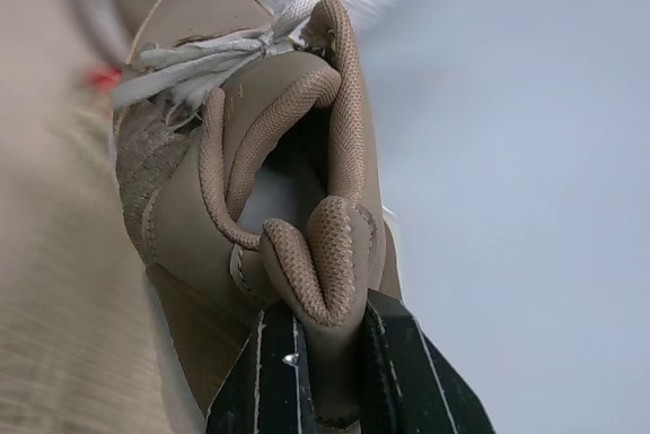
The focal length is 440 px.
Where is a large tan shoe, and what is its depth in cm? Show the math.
Position in the image: (245, 135)
Edge pixels: (139, 254), (382, 212)
Apparent size = √((382 - 139)² + (254 - 212)²) = 247 px
True size ≈ 6.2 cm
Depth = focal length × true size / apparent size = 440 × 6.2 / 247 = 11.0 cm
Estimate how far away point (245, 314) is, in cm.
9.7
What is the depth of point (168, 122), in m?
0.131
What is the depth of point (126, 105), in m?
0.138
